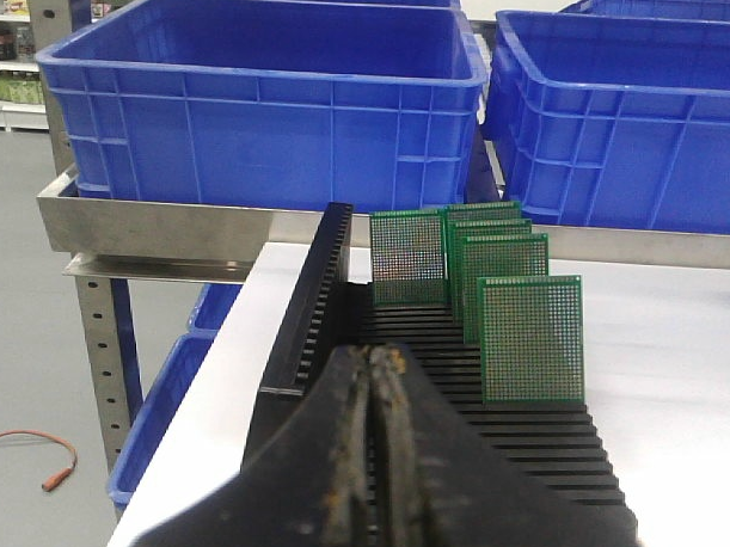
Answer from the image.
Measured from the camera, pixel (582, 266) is 60.2 centimetres away.
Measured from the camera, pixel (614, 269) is 59.8 centimetres away.
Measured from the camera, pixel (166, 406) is 96.2 centimetres away.
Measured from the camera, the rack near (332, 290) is 36.4 centimetres away.
